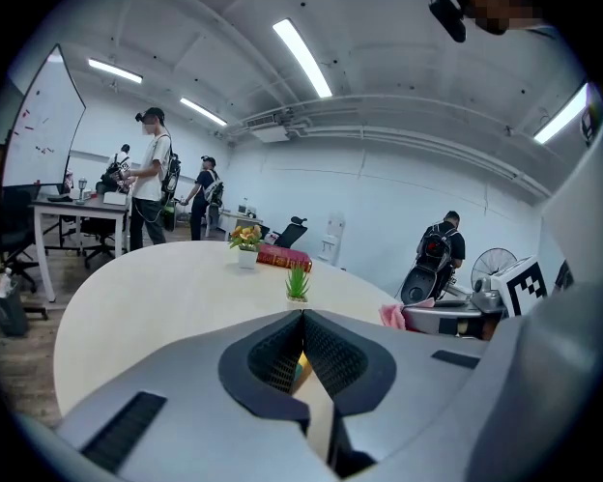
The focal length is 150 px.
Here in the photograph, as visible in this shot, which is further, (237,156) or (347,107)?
(237,156)

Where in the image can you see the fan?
(299, 366)

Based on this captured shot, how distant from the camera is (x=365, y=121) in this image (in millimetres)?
2220

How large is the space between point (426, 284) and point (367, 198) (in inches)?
70.59

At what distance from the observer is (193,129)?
9.507 feet

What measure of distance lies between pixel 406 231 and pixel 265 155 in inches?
152.44

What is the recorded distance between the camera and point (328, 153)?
290.6 centimetres

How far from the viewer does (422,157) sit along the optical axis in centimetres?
205.6

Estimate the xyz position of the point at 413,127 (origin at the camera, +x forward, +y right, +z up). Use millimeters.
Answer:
(1844, 1996, 2018)

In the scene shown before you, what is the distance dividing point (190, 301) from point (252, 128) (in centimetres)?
410.2

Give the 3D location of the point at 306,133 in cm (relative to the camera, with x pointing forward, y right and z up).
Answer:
(265.2, 11.3, 223.7)

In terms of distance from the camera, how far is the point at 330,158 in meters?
2.878

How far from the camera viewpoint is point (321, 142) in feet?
9.781

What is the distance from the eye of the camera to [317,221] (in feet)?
9.629

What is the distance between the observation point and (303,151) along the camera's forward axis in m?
3.175

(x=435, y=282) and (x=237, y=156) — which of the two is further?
(x=237, y=156)

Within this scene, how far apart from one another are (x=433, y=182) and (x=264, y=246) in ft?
9.943

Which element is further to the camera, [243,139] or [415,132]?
[243,139]
